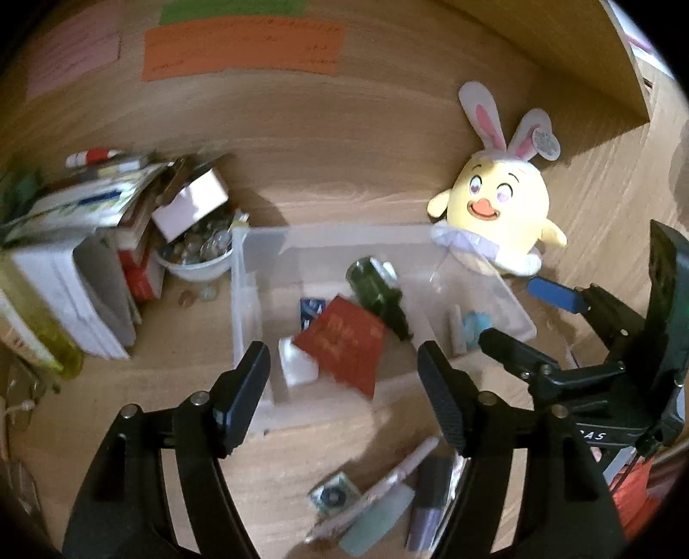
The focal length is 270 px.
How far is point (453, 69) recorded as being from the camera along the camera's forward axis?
0.796ft

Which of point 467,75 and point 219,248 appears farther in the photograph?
point 467,75

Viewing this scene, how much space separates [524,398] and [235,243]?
34.4cm

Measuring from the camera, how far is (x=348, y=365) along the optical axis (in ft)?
0.502

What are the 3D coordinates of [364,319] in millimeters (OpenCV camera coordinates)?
(17, 36, 227)

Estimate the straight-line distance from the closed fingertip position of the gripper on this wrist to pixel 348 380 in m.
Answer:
0.022

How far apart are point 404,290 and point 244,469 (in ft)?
0.834

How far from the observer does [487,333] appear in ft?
0.459

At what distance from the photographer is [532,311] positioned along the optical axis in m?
0.336

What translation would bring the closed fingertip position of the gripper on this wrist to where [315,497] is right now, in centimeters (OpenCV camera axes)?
(-2.0, 12.0, 0.8)

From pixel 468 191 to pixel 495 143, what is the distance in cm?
9.0

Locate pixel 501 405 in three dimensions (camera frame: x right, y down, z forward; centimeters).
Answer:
(4.9, 4.0, 6.5)

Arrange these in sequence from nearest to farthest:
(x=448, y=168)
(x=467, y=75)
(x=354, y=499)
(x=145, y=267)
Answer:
(x=354, y=499) → (x=145, y=267) → (x=467, y=75) → (x=448, y=168)

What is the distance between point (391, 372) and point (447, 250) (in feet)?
0.584

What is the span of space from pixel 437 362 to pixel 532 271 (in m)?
0.287

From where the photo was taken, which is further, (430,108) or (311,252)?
(430,108)

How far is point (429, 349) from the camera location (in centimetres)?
10.3

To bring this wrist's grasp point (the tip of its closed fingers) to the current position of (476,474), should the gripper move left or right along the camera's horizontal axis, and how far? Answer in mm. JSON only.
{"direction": "right", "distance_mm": 31}

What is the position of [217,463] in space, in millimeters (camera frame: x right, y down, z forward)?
(-32, 47, 49)

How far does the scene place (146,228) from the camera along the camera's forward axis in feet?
0.657

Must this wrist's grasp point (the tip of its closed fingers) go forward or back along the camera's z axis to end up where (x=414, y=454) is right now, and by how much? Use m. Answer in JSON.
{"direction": "forward", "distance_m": 0.039}

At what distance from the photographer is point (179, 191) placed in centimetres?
19.3

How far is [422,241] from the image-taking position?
0.300 m

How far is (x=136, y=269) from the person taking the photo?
19.2 centimetres

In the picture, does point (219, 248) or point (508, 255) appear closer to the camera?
point (219, 248)

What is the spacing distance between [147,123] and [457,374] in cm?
33.0

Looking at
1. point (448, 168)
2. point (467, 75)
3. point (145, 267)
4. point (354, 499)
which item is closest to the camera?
point (354, 499)
